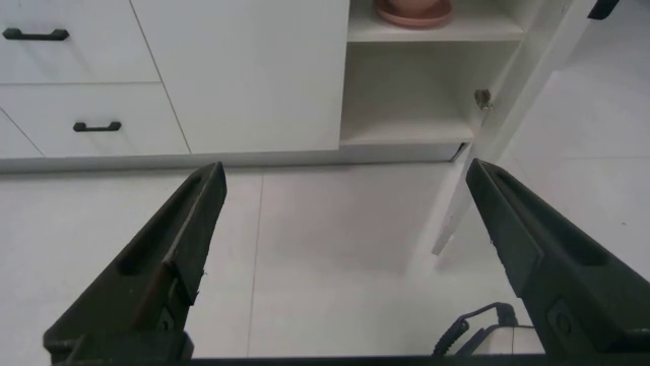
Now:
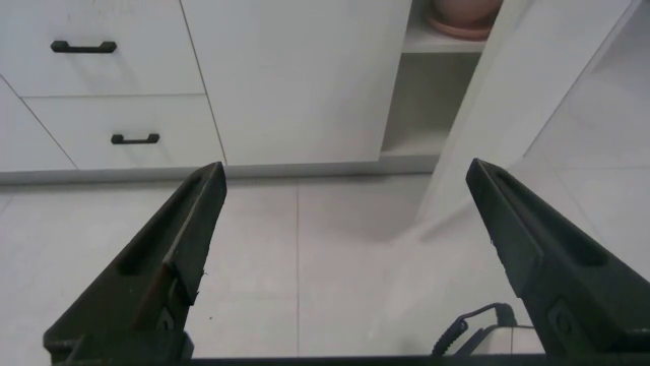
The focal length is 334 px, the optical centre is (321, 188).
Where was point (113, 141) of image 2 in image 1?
[75, 129]
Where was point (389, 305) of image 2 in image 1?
[343, 289]
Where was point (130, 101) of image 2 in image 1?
[88, 88]
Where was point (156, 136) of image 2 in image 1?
[118, 124]
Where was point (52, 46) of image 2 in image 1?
[4, 33]
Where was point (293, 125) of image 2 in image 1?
[250, 114]
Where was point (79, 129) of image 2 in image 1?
[41, 117]
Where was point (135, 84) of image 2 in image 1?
[91, 72]
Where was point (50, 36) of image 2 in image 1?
[1, 22]
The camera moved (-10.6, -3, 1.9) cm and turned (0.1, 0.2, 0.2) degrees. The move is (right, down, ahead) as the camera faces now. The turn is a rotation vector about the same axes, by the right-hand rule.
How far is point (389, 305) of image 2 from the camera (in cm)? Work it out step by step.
Match in image 1: (343, 289)
Lens distortion: small
Without the rotation = (343, 289) rotated by (-0.1, -0.2, -0.2) degrees = (342, 290)
Parallax in x = 342 - 389 = -47 px
Pixels from centre = 342 - 321 = 21 px
Depth = (focal length * move right - pixels from centre * move ahead) / parallax = (334 * (-10.6) - 21 * 1.9) / (-47) = (-3540.4 - 39.9) / (-47) = -3580.3 / (-47) = 76.2 cm
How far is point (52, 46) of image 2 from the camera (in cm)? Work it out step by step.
Match in image 1: (4, 33)
Lens distortion: small
Without the rotation = (4, 33) rotated by (-0.1, -0.2, -0.2) degrees = (1, 34)
Parallax in x = 1 - 52 = -51 px
Pixels from centre = 1 - 321 = -320 px
Depth = (focal length * move right - pixels from centre * move ahead) / parallax = (334 * (-10.6) - (-320) * 1.9) / (-51) = (-3540.4 - (-608)) / (-51) = -2932.4 / (-51) = 57.5 cm
